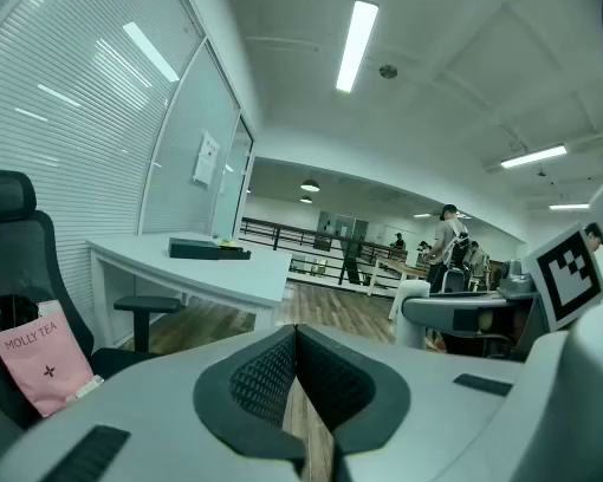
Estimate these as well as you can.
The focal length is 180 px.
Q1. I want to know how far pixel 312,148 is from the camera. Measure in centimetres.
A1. About 310.5 centimetres.

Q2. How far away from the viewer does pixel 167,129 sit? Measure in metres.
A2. I'd say 0.965 metres.

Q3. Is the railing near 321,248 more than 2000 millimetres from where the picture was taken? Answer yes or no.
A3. Yes.

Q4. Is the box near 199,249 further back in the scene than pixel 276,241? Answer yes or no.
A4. No.

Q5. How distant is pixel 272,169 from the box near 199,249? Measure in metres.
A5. Around 4.176 metres.

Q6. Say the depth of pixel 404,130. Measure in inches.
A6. The camera is 122.0 inches from pixel 404,130.

